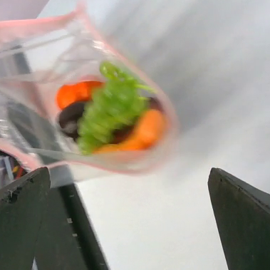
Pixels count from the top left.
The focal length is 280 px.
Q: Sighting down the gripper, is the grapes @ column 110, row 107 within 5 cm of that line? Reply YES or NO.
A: NO
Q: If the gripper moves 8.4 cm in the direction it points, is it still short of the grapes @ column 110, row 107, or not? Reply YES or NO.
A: YES
